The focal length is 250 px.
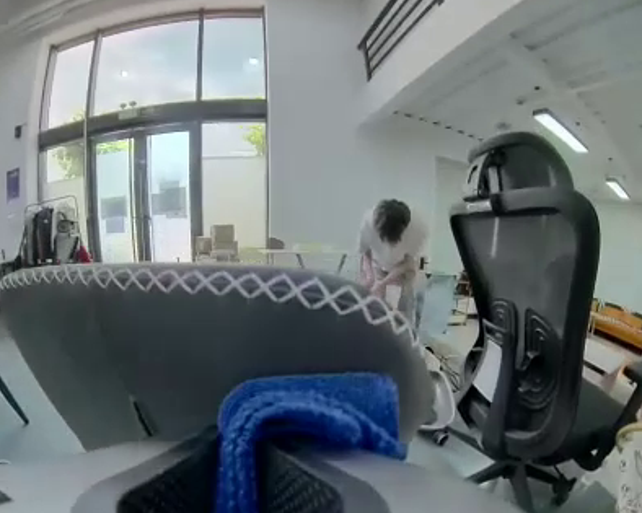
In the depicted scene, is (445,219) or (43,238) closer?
(43,238)

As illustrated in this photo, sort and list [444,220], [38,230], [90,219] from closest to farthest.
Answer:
1. [38,230]
2. [90,219]
3. [444,220]

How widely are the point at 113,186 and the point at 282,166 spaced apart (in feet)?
7.672

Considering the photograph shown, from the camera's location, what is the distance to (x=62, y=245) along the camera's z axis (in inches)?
67.49

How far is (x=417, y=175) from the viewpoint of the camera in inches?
141.51

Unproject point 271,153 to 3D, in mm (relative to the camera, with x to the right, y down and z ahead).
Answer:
(-556, -1278, 2996)

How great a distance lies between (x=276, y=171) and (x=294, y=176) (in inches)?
8.92

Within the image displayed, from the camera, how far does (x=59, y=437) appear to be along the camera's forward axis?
1.597 feet

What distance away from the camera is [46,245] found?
6.312 feet

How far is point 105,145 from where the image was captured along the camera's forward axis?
2.543 m

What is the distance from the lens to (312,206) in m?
3.189

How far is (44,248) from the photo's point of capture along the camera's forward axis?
1907 millimetres

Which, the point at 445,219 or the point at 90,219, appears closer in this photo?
the point at 90,219

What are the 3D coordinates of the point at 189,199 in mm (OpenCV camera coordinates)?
(-1676, -822, 2981)

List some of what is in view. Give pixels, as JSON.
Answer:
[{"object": "blue cloth", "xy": [290, 401]}]

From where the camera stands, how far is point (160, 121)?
2749mm

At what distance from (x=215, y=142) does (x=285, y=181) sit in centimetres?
110.9

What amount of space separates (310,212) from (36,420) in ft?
10.611
